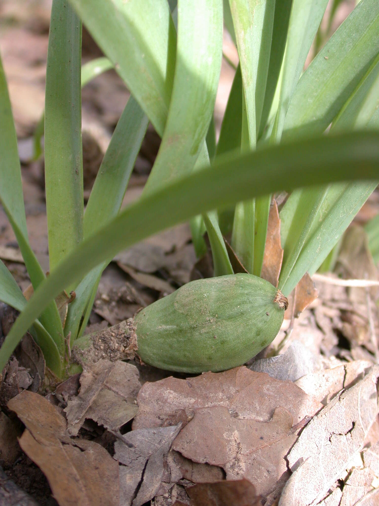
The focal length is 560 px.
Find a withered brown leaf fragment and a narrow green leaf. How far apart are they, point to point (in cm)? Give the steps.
Withered brown leaf fragment: pixel (219, 393), depth ~ 20.7 cm
Narrow green leaf: pixel (108, 197), depth ~ 22.5 cm
Offset in the image plane ~ 8.6 cm
Depth offset = 22.5 - 20.7 = 1.8 cm
Distance = sqrt(offset in the image plane**2 + depth offset**2) = sqrt(8.6**2 + 1.8**2) = 8.8 cm
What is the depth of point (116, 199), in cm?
22.5
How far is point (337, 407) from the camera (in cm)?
21.2
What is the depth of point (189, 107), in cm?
18.4
